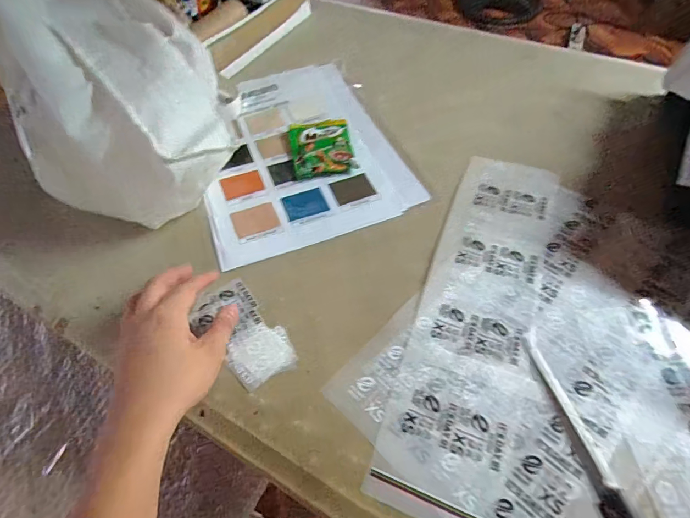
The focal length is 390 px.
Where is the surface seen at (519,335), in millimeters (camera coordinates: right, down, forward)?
(162, 71, 361)

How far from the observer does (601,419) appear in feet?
1.034

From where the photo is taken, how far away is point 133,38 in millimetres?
423

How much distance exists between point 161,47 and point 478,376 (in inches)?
17.98

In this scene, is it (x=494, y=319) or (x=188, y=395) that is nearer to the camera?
(x=188, y=395)

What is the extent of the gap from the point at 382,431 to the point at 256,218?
27.3cm

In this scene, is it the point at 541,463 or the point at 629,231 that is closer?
the point at 541,463

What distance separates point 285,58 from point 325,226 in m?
0.358

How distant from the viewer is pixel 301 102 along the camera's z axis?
1.919 ft

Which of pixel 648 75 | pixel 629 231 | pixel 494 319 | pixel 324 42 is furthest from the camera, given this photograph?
pixel 324 42

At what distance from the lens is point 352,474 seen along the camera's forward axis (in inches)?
11.89

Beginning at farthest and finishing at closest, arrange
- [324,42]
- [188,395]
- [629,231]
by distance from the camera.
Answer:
[324,42] > [629,231] > [188,395]

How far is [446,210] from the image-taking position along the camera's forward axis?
1.504 feet

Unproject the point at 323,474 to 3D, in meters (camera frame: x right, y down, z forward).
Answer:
(-0.017, 0.166, 0.302)

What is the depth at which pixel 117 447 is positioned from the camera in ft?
0.836

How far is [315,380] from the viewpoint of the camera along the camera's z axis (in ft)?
1.132

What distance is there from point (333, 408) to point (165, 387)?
134mm

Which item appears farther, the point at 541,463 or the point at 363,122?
the point at 363,122

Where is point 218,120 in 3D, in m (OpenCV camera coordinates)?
(-0.129, -0.141, 0.396)

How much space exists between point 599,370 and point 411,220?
0.760 ft

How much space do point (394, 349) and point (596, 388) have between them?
171 mm

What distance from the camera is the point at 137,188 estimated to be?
1.252 ft

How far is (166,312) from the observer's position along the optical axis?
1.019 feet
